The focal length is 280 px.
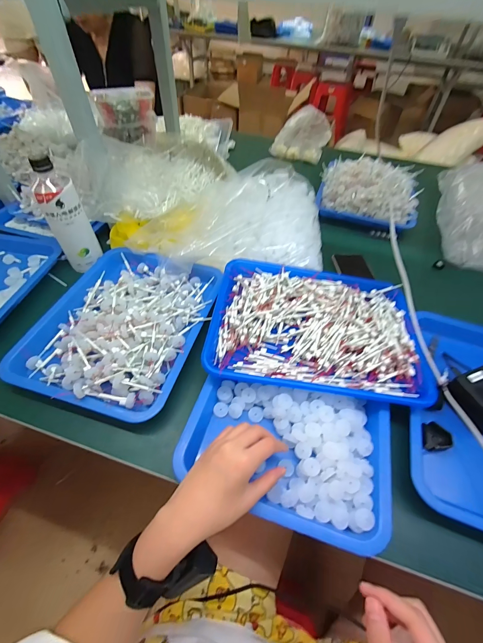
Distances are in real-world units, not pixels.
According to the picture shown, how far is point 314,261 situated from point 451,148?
2.307m

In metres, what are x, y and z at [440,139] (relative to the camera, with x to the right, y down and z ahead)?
(1.437, -1.318, 2.015)

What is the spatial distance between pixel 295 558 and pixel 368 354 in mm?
714

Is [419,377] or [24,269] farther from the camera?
[24,269]

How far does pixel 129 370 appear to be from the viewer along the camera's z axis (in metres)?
0.409

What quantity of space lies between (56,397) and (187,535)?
0.246 m

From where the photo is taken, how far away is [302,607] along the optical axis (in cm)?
71.7

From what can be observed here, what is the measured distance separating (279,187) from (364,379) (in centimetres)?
41.7

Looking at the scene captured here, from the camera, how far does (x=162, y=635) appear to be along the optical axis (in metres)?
0.369

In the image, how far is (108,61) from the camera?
1.195 metres

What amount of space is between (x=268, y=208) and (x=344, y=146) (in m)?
2.186

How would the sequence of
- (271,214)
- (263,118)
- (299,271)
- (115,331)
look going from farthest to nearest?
(263,118) → (271,214) → (299,271) → (115,331)

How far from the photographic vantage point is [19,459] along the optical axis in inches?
37.98

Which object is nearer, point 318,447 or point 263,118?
point 318,447

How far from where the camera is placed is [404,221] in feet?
2.320

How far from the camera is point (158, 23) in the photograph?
0.610 m

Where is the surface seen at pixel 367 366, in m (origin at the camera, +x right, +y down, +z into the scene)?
(0.186, 0.066, 0.410)

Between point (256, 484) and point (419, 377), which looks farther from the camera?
point (419, 377)

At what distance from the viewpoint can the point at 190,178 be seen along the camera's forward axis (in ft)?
2.036

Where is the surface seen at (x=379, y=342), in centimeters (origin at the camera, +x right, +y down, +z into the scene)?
(21.5, 3.3, 43.3)

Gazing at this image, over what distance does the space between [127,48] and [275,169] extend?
112.7 centimetres

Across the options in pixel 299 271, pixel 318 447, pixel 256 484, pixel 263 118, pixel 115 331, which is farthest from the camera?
pixel 263 118

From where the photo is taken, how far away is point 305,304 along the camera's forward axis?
1.553 ft
